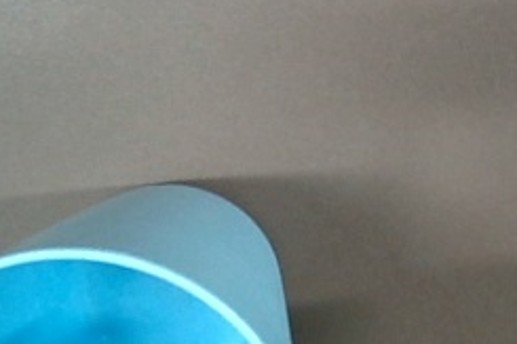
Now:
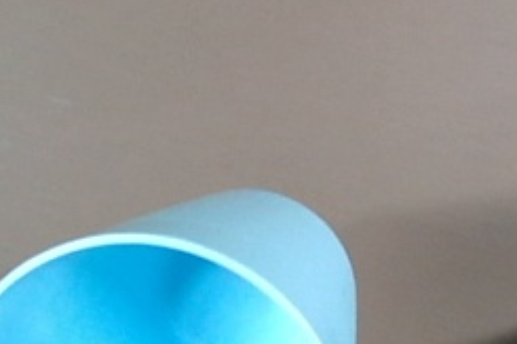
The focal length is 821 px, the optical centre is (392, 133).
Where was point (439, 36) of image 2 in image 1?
out of view
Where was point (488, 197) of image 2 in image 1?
out of view
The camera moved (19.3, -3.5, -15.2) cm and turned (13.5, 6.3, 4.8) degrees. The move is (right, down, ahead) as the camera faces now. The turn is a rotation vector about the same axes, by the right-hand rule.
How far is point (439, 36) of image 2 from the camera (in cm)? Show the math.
Same point in image 1: out of view, so can't triangulate
Estimated depth ≈ 40.7 cm
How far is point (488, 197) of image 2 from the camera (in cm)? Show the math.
Same point in image 1: out of view, so can't triangulate
Estimated depth ≈ 40.7 cm
